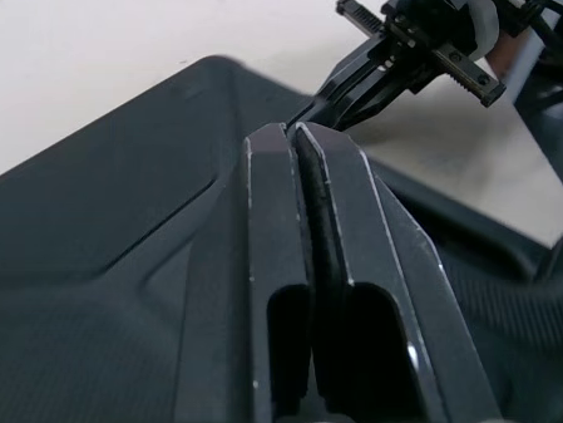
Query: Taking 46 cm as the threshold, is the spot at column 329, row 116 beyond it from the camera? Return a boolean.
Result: false
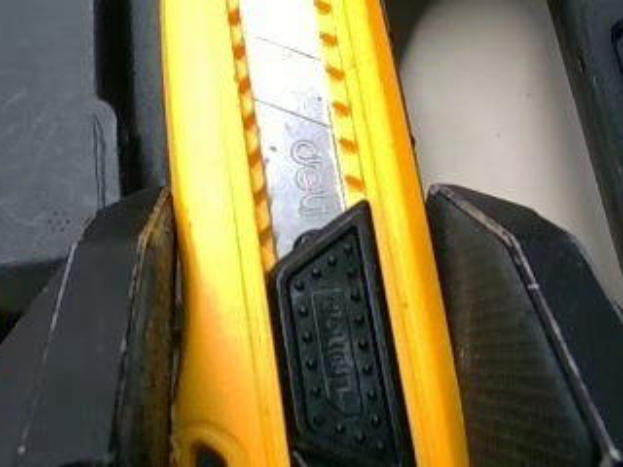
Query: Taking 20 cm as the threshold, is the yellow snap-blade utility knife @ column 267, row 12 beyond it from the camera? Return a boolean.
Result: false
